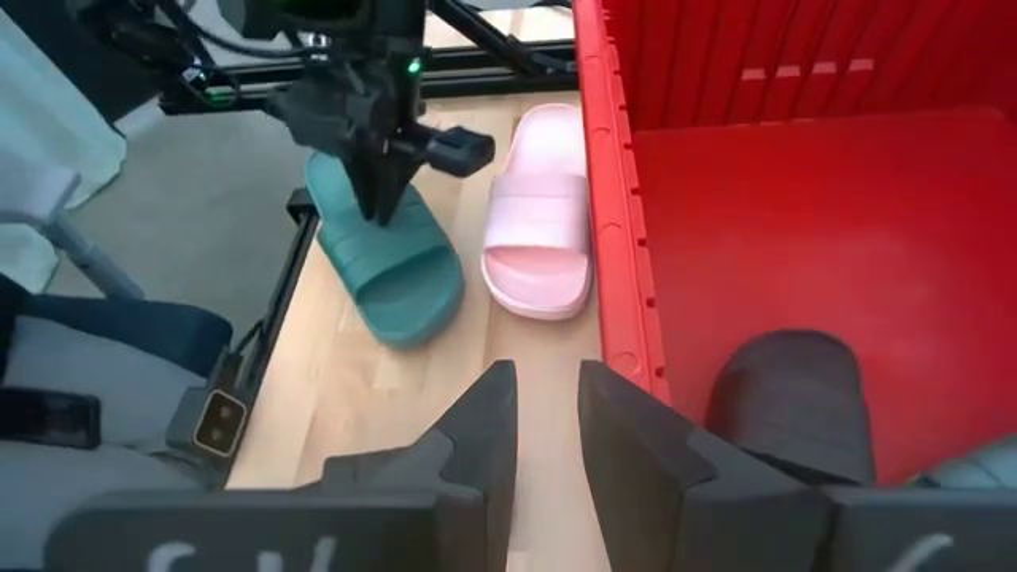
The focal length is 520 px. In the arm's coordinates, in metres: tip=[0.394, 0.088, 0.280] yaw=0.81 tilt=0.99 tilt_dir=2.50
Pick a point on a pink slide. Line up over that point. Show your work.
Pink slide: at (534, 264)
Going straight down, the gripper lands at: (597, 560)
Gap right in the image ≈ -0.031 m
Gap up in the image ≈ 0.219 m
Image right, in the arm's axes = (cos(yaw), sin(yaw)) = (cos(0.81), sin(0.81)) = (0.689, 0.724)
Image up, in the arm's axes = (-sin(yaw), cos(yaw)) = (-0.724, 0.689)
Move = gap right · image right + gap up · image up = -0.031 · (0.689, 0.724) + 0.219 · (-0.724, 0.689) = (-0.180, 0.128) m
Goal = tip + move = (0.394, 0.088) + (-0.180, 0.128) = (0.214, 0.216) m
Length of the move = √((-0.180)² + 0.128²) = 0.221 m
Already lined up (within 0.02 m)? 0.221 ≥ 0.02, so no
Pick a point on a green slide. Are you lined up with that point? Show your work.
Green slide: at (393, 261)
Going straight down, the gripper lands at: (597, 560)
Gap right in the image ≈ -0.145 m
Gap up in the image ≈ 0.217 m
Image right, in the arm's axes = (cos(yaw), sin(yaw)) = (cos(0.81), sin(0.81)) = (0.689, 0.724)
Image up, in the arm's axes = (-sin(yaw), cos(yaw)) = (-0.724, 0.689)
Move = gap right · image right + gap up · image up = -0.145 · (0.689, 0.724) + 0.217 · (-0.724, 0.689) = (-0.257, 0.045) m
Goal = tip + move = (0.394, 0.088) + (-0.257, 0.045) = (0.137, 0.133) m
Length of the move = √((-0.257)² + 0.045²) = 0.261 m
Lined up (within 0.02 m)? 0.261 ≥ 0.02, so no
